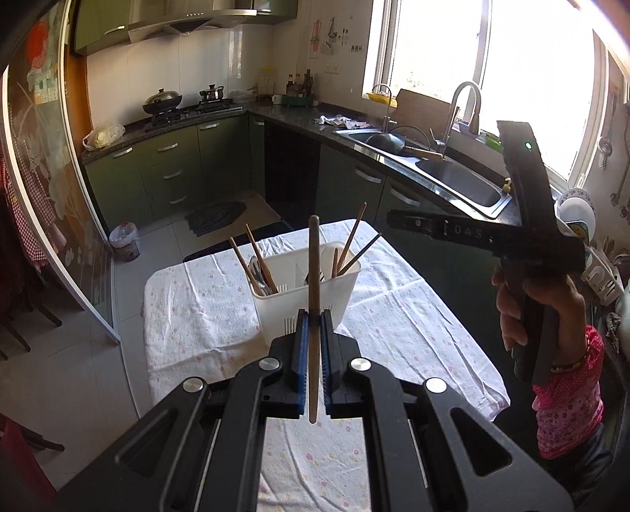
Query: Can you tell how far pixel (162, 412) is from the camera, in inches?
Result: About 2 in.
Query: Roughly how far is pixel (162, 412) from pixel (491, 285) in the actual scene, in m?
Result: About 0.84 m.
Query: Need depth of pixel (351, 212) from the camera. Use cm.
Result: About 109 cm.
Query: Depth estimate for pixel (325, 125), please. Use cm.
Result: About 116 cm.
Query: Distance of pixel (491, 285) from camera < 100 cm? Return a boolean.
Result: True
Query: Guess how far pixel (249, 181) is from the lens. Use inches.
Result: About 78 in.
